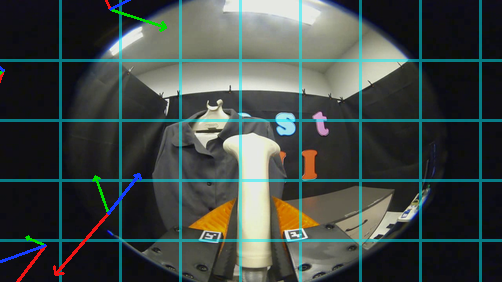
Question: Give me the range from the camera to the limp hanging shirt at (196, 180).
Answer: 354 millimetres

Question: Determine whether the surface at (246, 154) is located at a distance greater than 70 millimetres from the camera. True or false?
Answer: true

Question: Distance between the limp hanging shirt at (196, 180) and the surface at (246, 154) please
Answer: 282 millimetres

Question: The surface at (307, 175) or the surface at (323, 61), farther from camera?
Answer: the surface at (323, 61)

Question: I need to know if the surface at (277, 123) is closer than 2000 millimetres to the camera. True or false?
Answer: true

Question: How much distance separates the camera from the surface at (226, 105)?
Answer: 1143 millimetres

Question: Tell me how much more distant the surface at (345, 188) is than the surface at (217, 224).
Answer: 983 millimetres

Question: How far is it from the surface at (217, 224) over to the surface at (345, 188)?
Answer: 1480 millimetres

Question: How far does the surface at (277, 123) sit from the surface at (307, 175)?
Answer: 614 millimetres

